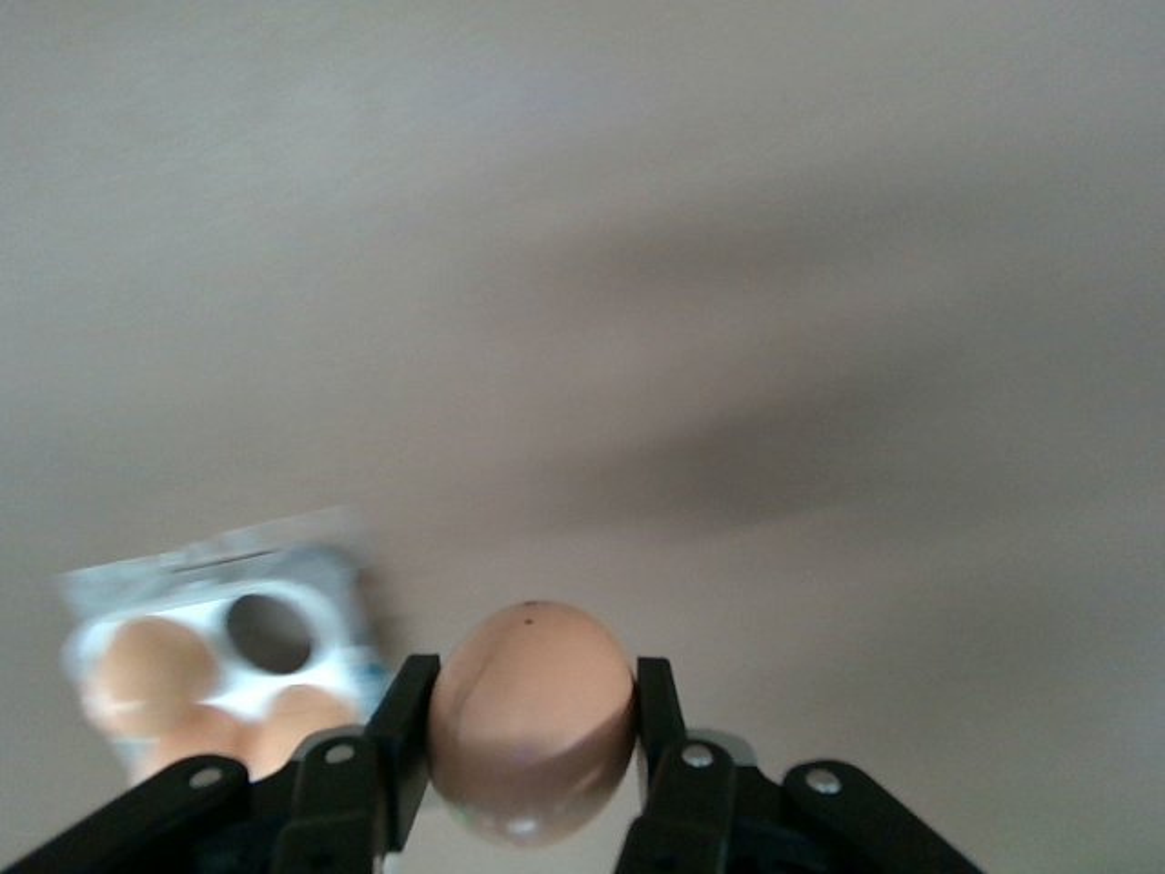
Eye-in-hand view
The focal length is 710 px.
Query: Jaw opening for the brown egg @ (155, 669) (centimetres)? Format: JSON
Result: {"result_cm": 3.9}
